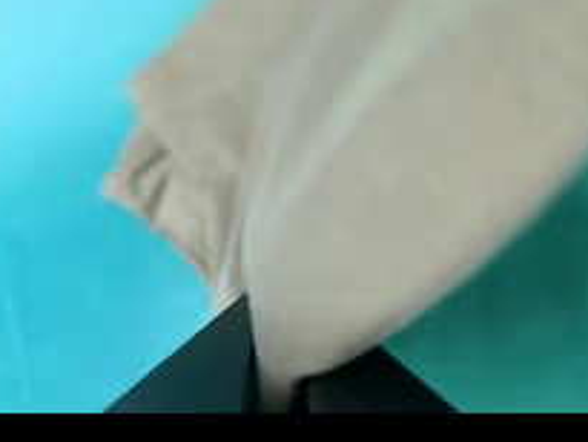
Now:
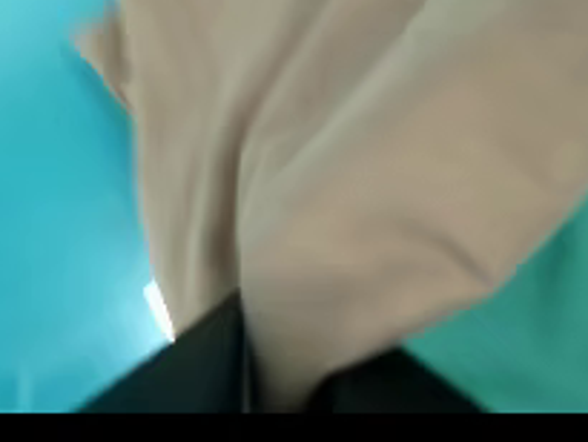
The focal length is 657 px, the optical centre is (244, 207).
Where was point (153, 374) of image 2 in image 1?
on the gripper
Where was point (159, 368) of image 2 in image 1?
on the gripper
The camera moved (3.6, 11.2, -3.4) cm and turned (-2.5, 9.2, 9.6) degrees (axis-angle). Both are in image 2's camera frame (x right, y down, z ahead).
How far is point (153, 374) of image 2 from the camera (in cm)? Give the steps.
Match in image 1: it moves with the camera, so can't triangulate
Estimated depth ≈ 11.7 cm
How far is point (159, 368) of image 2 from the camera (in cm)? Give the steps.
Match in image 1: it moves with the camera, so can't triangulate
Estimated depth ≈ 11.9 cm
